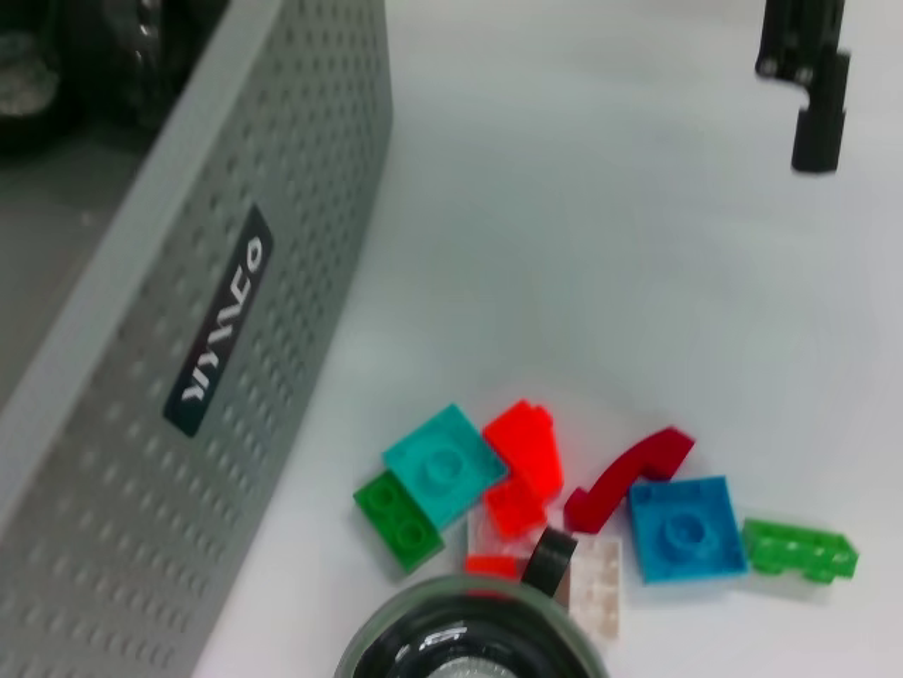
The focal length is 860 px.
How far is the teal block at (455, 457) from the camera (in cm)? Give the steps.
Real span ≈ 3.1 cm
Edges: (410, 494), (482, 436)
Span in pixels = √((482 - 410)² + (494 - 436)²) = 92 px
Distance from the camera = focal length · real span / span in pixels = 860 · 3.1 / 92 = 29.0 cm
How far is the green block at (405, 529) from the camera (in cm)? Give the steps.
Real span ≈ 3.0 cm
Edges: (371, 482), (426, 558)
Span in pixels = √((426 - 371)² + (558 - 482)²) = 94 px
Distance from the camera = focal length · real span / span in pixels = 860 · 3.0 / 94 = 27.4 cm
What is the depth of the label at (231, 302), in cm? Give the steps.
Real span ≈ 5.7 cm
Edges: (177, 427), (266, 224)
Span in pixels = √((266 - 177)² + (427 - 224)²) = 222 px
Distance from the camera = focal length · real span / span in pixels = 860 · 5.7 / 222 = 22.1 cm
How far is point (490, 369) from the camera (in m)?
0.31
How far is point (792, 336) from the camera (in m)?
0.31
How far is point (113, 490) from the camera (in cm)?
18.2
